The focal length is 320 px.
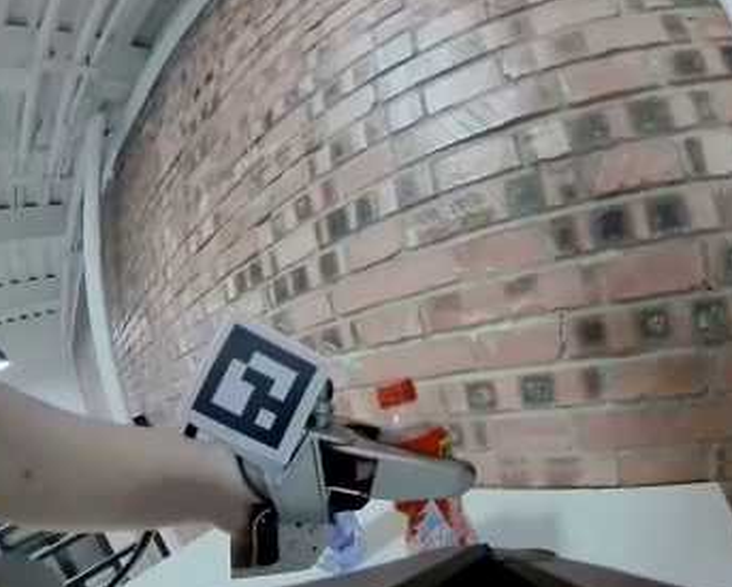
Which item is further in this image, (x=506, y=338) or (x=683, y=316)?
(x=506, y=338)

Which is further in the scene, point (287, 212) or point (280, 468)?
point (287, 212)

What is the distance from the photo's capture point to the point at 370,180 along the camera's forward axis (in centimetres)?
52.8

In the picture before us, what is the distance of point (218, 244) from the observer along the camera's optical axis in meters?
0.861

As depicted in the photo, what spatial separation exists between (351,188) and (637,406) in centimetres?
52.7

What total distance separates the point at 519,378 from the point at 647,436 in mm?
182

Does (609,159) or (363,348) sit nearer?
(609,159)

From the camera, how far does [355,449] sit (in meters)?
0.196

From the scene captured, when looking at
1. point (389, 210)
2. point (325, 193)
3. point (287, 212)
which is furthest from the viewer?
point (287, 212)

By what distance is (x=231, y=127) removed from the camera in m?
0.836

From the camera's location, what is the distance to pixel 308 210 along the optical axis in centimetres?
62.4

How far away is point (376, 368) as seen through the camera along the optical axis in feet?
1.719

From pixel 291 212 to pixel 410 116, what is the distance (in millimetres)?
285

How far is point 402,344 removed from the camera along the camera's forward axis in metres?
0.489

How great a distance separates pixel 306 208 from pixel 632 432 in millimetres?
633

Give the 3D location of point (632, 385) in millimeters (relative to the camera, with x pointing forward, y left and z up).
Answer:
(272, -299, -92)

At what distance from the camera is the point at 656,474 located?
9.38 inches

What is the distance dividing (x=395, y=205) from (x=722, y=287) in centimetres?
43.9

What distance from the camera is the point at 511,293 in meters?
0.376

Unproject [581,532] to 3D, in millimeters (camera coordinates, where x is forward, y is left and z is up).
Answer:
(230, -221, -257)

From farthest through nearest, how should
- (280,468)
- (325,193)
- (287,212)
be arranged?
(287,212), (325,193), (280,468)

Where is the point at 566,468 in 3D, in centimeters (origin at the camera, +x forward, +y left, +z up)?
(31.7, -25.1, -22.3)

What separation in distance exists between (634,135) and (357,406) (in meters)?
0.571
